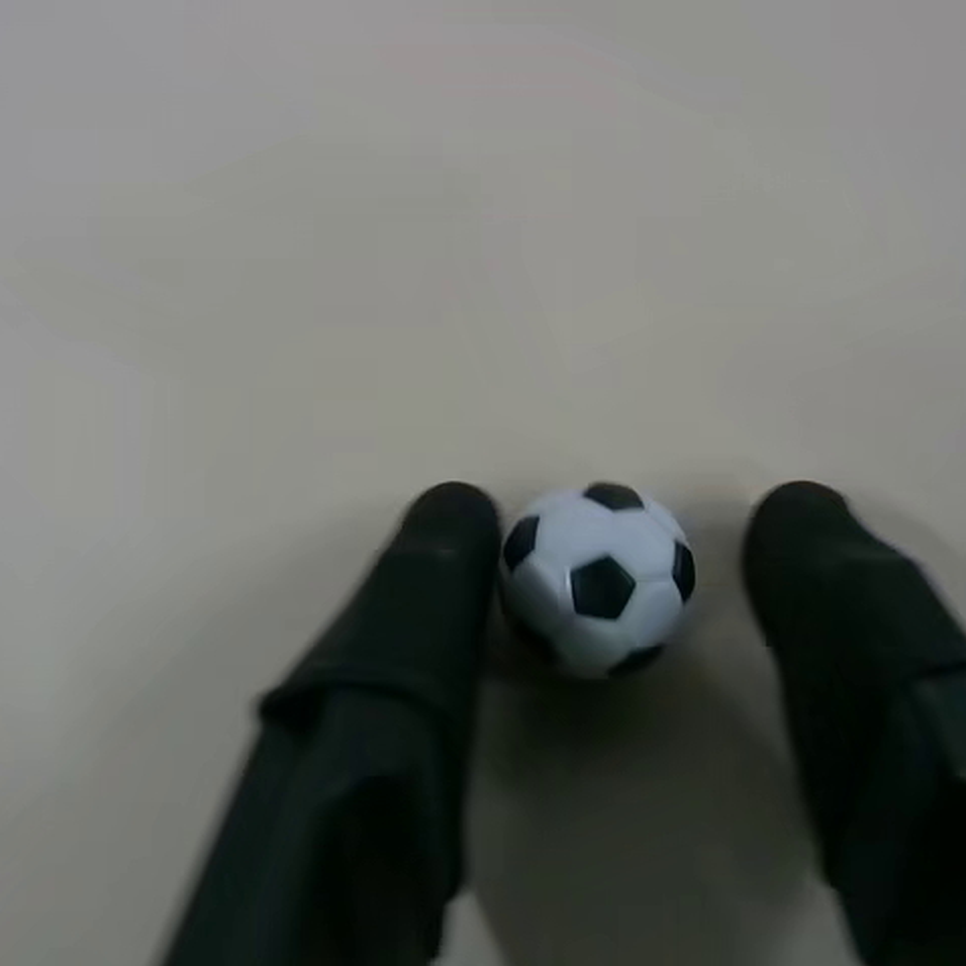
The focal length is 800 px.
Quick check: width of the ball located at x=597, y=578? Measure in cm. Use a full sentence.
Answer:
The span of the ball located at x=597, y=578 from edge to edge is 2.1 cm.
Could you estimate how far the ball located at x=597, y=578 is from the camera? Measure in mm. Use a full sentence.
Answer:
The range from the camera to the ball located at x=597, y=578 is 86 mm.
